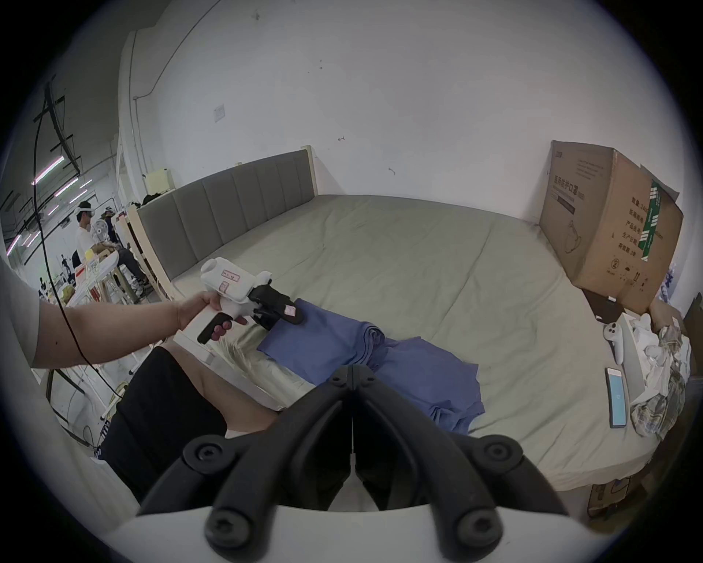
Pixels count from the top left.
is the surface at (345, 142) more distant from the lens than the surface at (343, 395) -> yes
farther from camera: the surface at (328, 115) or the surface at (294, 261)? -> The surface at (328, 115) lies farther out.
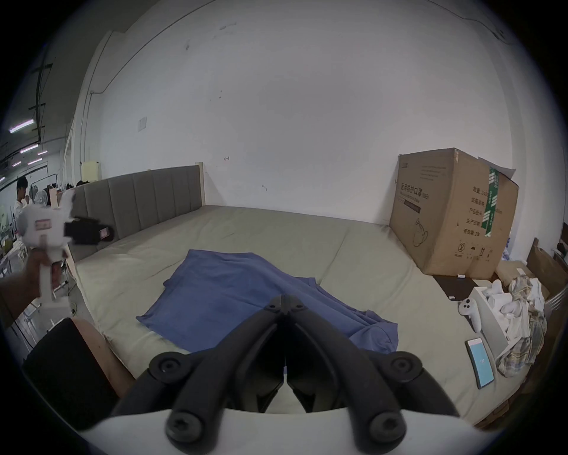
is the surface at (250, 169) more distant from the lens than the surface at (402, 214) -> yes
farther from camera: the surface at (358, 203) or the surface at (414, 222)? -> The surface at (358, 203) lies farther out.
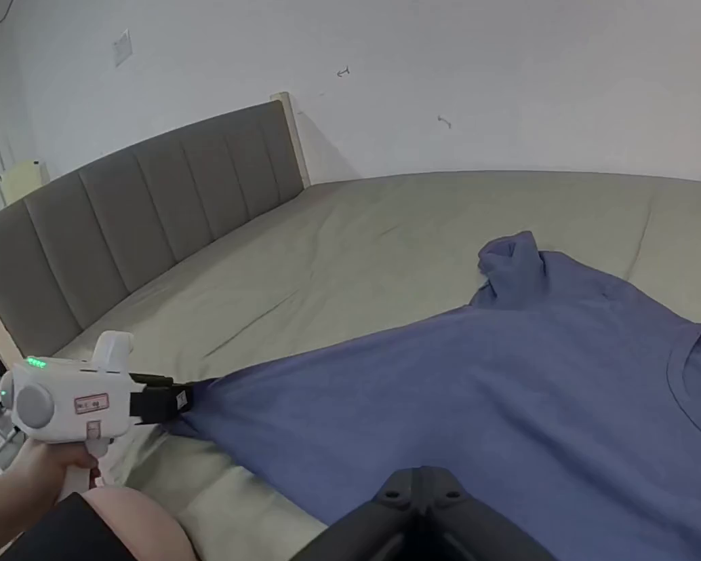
is the surface at (659, 140) more distant from the lens than the surface at (169, 439) -> yes
farther from camera: the surface at (275, 304) or the surface at (479, 287)? -> The surface at (275, 304) lies farther out.
